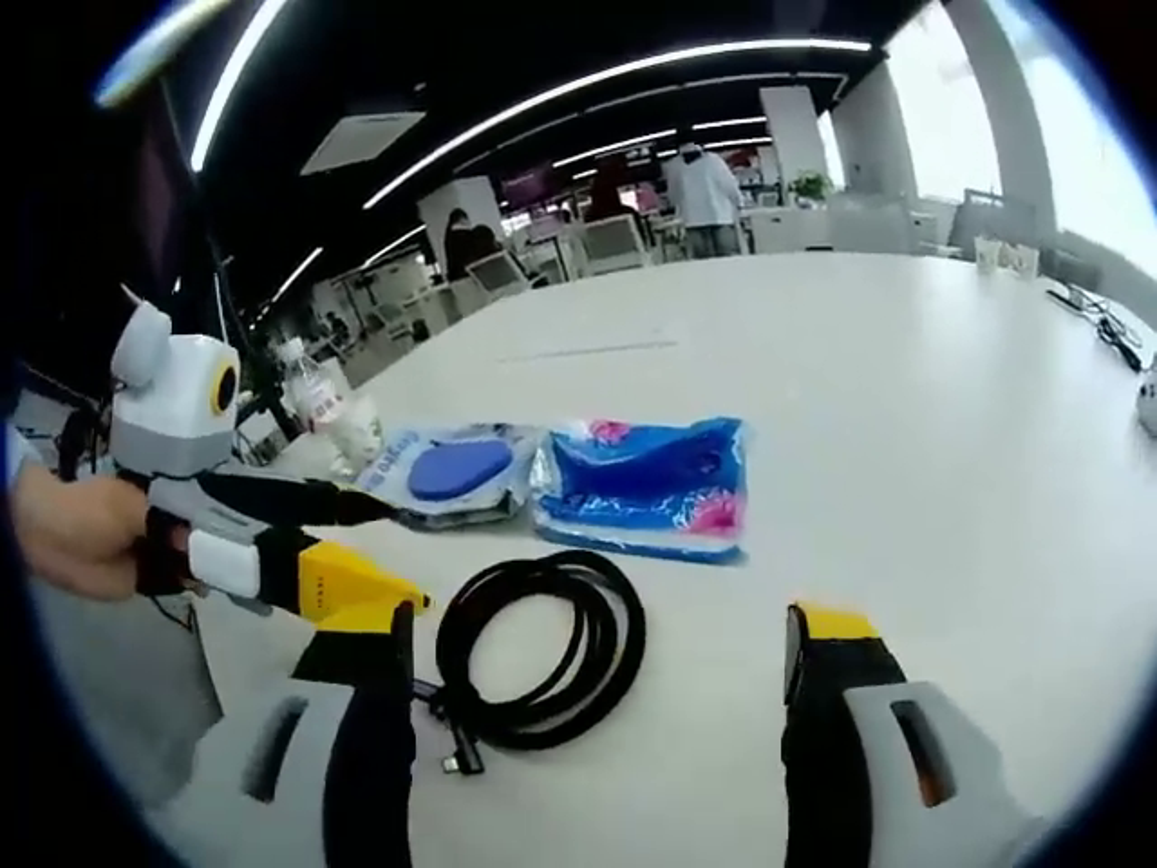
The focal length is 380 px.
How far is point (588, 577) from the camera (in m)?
0.193
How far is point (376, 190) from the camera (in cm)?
385.0
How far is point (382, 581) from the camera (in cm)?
11.2
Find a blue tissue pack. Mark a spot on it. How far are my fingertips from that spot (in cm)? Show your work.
Where the fingertips would meet: at (627, 595), depth ≈ 12.8 cm
Blue tissue pack: at (617, 487), depth ≈ 23.4 cm
Forward = object depth - fingertip depth = 23.4 - 12.8 = 10.6 cm
Right of the fingertips ≈ 0.2 cm
Down from the fingertips ≈ -2.6 cm
Distance = √(forward² + right² + down²) = √(10.6² + 0.2² + (-2.6)²) = 10.9 cm
